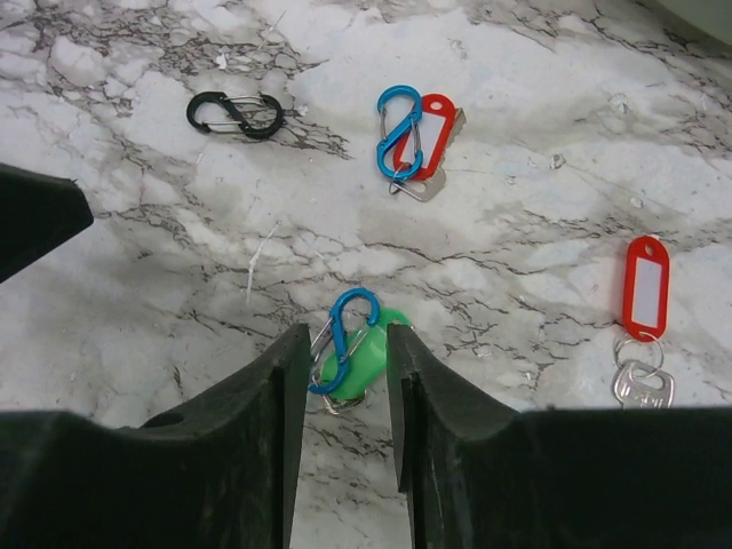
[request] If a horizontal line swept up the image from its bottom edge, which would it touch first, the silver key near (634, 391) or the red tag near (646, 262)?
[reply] The silver key
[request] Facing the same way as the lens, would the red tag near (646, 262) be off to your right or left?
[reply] Right
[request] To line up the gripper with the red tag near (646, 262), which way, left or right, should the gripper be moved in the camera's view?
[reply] Right
